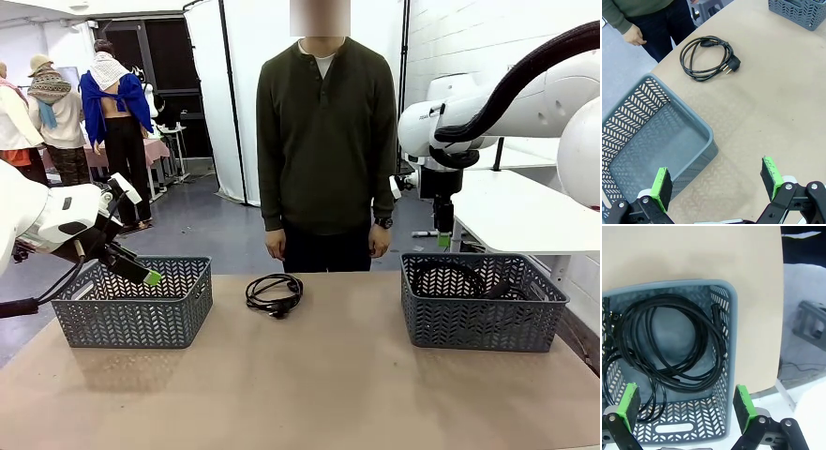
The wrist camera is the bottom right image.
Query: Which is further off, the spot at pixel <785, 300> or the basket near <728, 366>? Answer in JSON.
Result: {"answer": "spot at pixel <785, 300>"}
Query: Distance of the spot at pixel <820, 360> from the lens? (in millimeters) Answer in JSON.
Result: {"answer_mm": 1679}
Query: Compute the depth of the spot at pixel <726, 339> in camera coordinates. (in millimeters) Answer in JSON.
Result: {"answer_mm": 231}
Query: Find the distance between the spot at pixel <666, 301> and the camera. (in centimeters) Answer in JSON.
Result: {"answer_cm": 23}
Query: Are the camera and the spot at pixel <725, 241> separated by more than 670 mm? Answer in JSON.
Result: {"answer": false}
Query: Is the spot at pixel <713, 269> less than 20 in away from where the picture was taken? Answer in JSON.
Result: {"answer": true}
